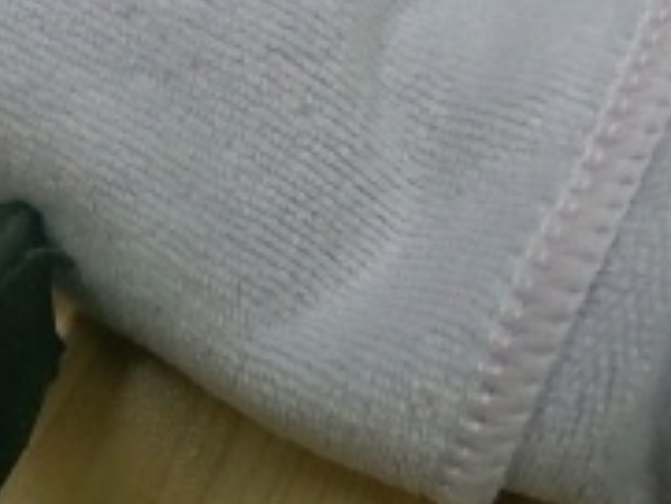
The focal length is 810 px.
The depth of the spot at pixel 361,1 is 9.0 centimeters.
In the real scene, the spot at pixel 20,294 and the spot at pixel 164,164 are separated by 2.1 centimeters, point to point.
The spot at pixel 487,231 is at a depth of 8.2 centimeters.
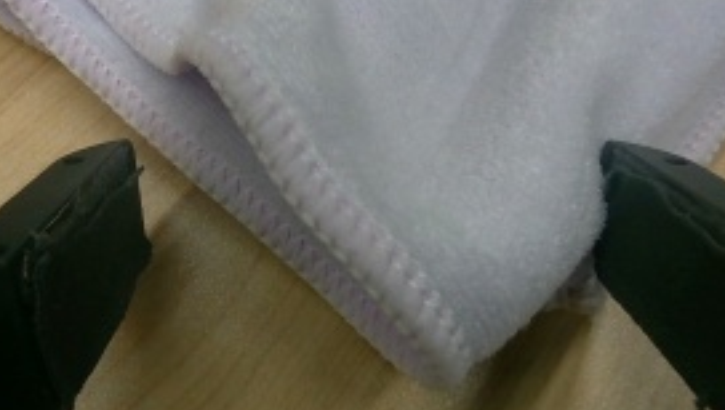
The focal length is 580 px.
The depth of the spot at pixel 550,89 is 9.3 centimeters.
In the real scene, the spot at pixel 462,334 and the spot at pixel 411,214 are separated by 1.7 centimeters, point to point.
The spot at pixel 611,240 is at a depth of 8.8 centimeters.
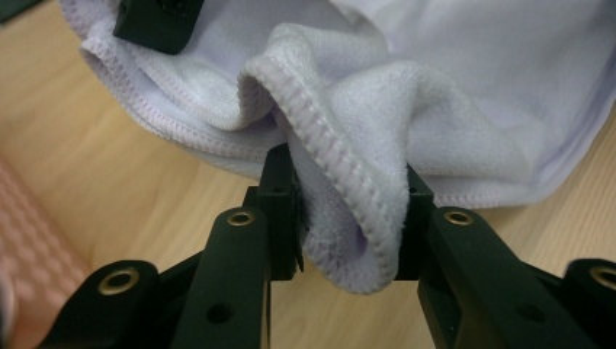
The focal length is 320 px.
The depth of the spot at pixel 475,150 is 10.4 centimeters.
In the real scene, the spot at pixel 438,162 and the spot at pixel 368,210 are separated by 4.5 centimeters, point to point.
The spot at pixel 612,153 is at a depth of 18.5 centimeters.
